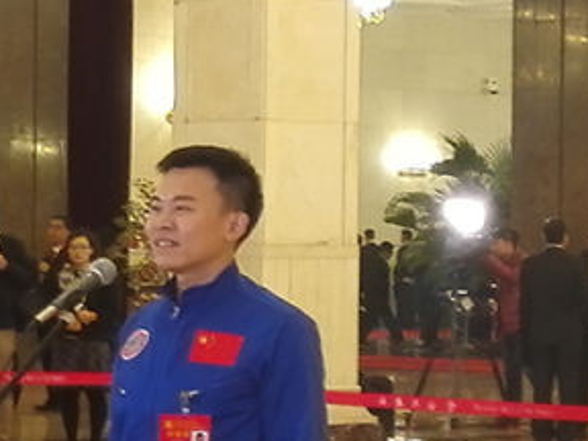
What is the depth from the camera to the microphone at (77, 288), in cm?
491.0
